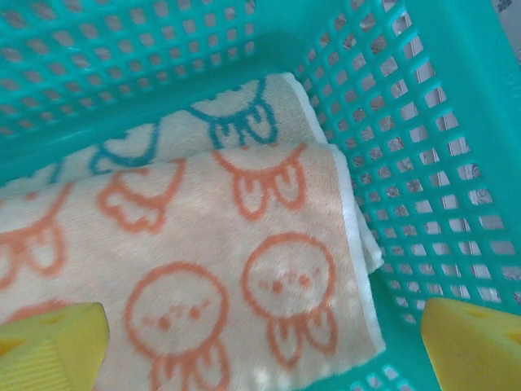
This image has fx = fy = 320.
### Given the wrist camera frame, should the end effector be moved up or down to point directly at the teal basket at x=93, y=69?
The gripper should go up.

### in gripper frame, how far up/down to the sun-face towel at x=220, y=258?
The gripper should go 24 mm down.

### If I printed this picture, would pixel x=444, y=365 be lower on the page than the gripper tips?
Yep.

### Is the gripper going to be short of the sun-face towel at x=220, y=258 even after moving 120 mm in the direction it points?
nope

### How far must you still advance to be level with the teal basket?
About 91 mm, forward only.

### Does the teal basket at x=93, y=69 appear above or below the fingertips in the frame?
The teal basket at x=93, y=69 appears above the fingertips in the frame.

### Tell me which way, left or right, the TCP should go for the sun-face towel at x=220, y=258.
Should be left.

